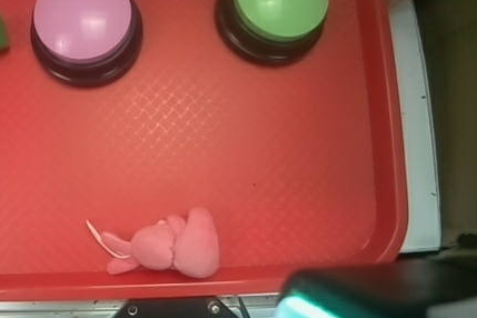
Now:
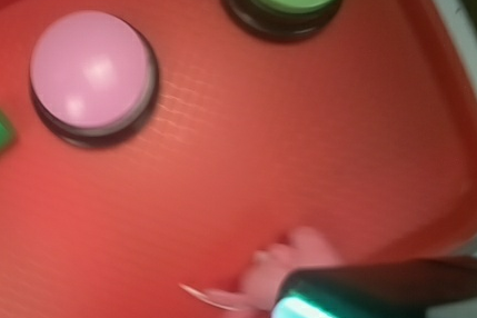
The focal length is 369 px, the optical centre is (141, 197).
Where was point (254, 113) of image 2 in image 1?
[204, 108]
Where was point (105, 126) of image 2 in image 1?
[73, 58]
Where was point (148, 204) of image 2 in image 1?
[88, 145]
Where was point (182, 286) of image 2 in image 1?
[87, 222]
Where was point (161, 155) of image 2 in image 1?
[116, 110]
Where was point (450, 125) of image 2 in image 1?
[371, 186]
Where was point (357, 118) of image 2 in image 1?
[289, 146]
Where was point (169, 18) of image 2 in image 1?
[167, 8]
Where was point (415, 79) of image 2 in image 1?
[353, 135]
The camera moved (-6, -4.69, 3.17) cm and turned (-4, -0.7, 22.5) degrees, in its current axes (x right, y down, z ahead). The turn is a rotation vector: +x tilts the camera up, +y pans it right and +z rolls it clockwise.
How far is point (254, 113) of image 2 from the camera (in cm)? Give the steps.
Match in image 1: (204, 108)
Lens distortion: small
Corrected for the turn = (204, 108) rotated by (4, 0.7, -22.5) degrees = (165, 62)
Shift in x = 165 - 254 = -89 px
Pixels from centre = 165 - 141 = 24 px
Depth = (focal length * move right - pixels from centre * move ahead) / shift = (369 * (-6) - 24 * 3.17) / (-89) = (-2214 - 76.08) / (-89) = -2290.08 / (-89) = 25.7 cm
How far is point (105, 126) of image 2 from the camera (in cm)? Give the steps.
Match in image 1: (73, 58)
Lens distortion: small
Corrected for the turn = (73, 58) rotated by (4, 0.7, -22.5) degrees = (22, 66)
Shift in x = 22 - 105 = -83 px
Pixels from centre = 22 - 141 = -119 px
Depth = (focal length * move right - pixels from centre * move ahead) / shift = (369 * (-6) - (-119) * 3.17) / (-83) = (-2214 - (-377.23)) / (-83) = -1836.77 / (-83) = 22.1 cm
